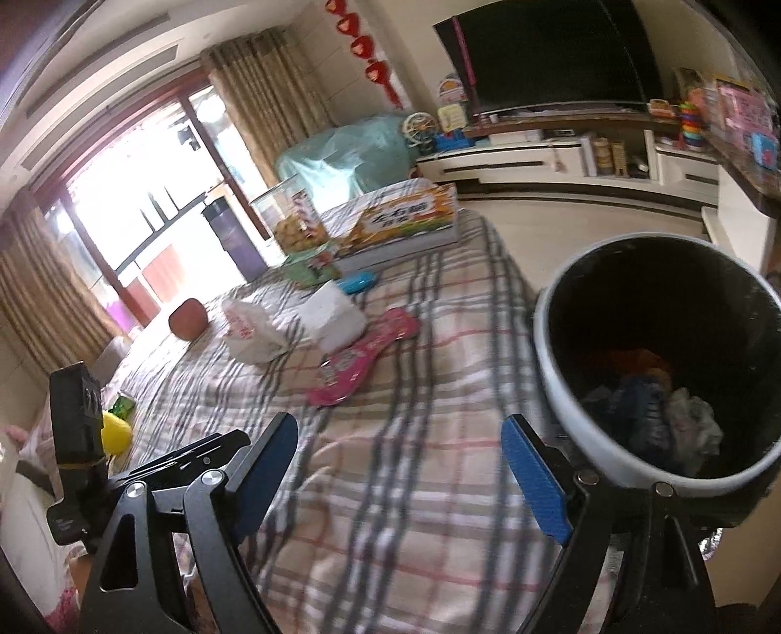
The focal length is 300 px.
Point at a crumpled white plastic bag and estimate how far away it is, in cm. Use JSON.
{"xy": [251, 331], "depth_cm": 29.2}
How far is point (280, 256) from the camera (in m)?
0.61
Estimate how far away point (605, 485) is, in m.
0.06
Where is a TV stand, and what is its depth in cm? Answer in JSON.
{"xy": [561, 163], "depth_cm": 117.4}
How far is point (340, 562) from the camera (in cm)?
12.8
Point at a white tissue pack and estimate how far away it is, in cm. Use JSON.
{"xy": [334, 314], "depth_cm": 24.8}
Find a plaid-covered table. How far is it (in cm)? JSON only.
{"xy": [390, 463], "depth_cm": 16.5}
